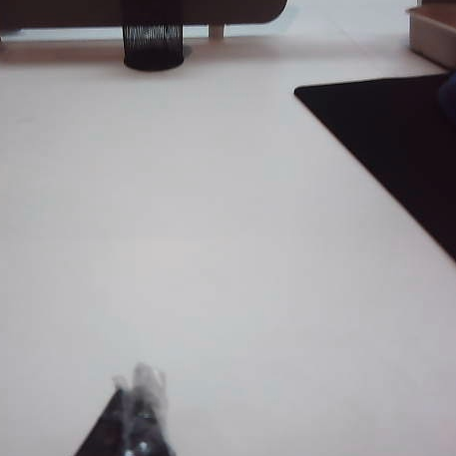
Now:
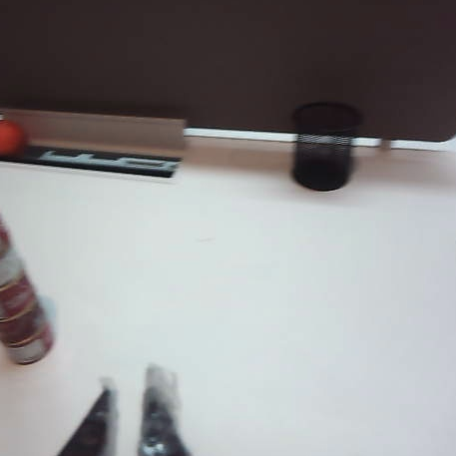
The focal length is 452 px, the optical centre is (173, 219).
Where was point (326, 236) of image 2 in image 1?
[164, 103]
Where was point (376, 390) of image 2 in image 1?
[226, 210]
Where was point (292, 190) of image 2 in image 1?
[126, 73]
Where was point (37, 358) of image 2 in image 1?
out of view
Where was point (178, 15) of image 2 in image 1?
out of view
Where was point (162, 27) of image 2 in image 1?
out of view
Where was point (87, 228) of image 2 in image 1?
out of view
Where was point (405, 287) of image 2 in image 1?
[246, 130]
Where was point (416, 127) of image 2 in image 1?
[241, 7]
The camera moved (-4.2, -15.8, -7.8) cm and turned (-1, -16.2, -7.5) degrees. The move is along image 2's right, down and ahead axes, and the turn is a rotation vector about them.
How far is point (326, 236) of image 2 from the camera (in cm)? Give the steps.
In image 1: (164, 103)
Lens distortion: small
With the camera's turn undone = (164, 103) rotated by (1, 16.2, 7.5) degrees = (311, 98)
Disparity in y = 98 - 236 = -138 px
Pixels from centre = 98 - 219 = -121 px
Depth = (focal length * move down - pixels from centre * move ahead) / disparity = (452 * (-15.8) - (-121) * (-7.8)) / (-138) = (-7141.6 - 943.8) / (-138) = -8085.4 / (-138) = 58.6 cm
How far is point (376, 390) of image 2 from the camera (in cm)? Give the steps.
In image 1: (226, 210)
Lens distortion: small
With the camera's turn undone = (226, 210) rotated by (1, 16.2, 7.5) degrees = (365, 217)
Disparity in y = 217 - 390 = -173 px
Pixels from centre = 217 - 219 = -2 px
Depth = (focal length * move down - pixels from centre * move ahead) / disparity = (452 * (-15.8) - (-2) * (-7.8)) / (-173) = (-7141.6 - 15.6) / (-173) = -7157.2 / (-173) = 41.4 cm
